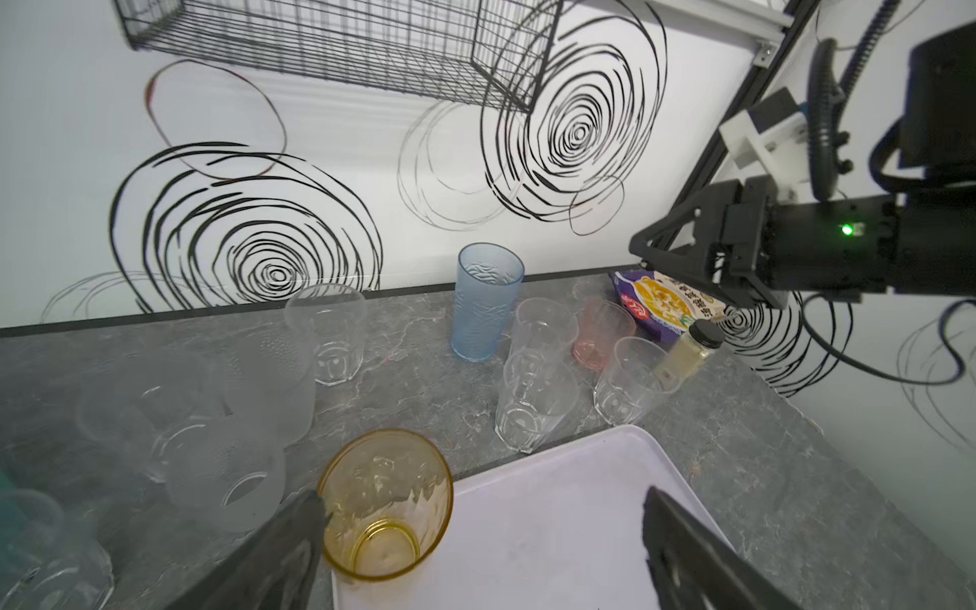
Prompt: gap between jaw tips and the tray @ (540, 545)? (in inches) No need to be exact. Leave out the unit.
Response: 12

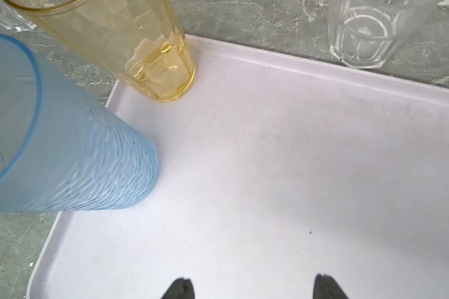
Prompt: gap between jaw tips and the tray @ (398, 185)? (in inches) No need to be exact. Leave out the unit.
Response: 7

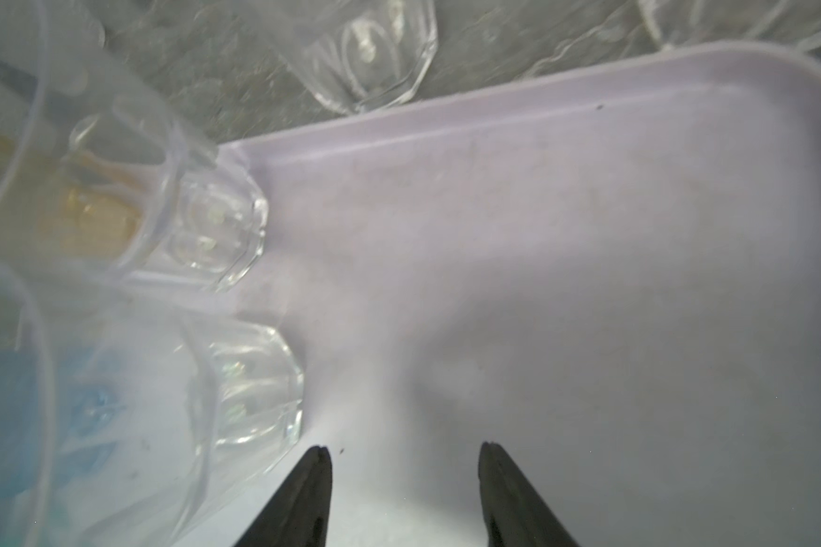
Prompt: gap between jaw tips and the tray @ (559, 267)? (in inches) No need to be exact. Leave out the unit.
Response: 3

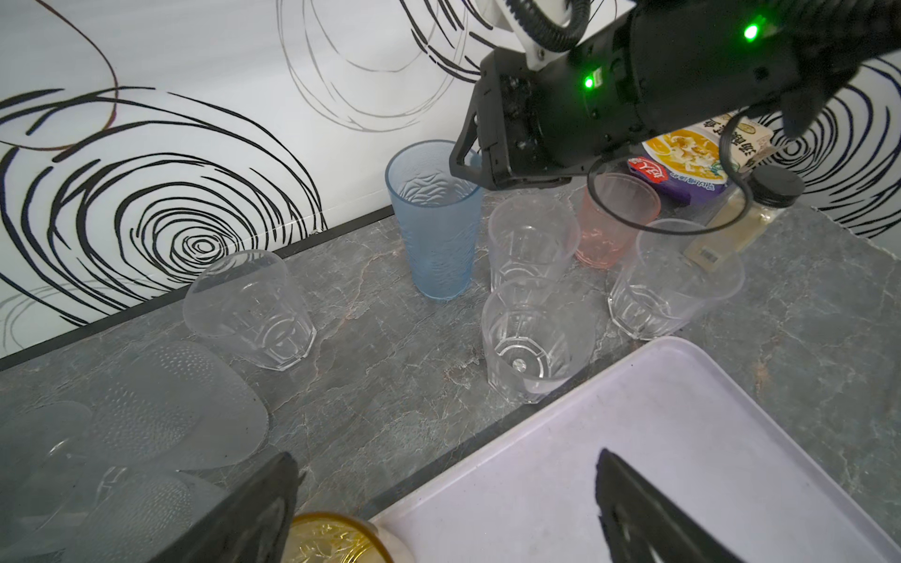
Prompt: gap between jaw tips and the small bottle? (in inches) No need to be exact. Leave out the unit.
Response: 15

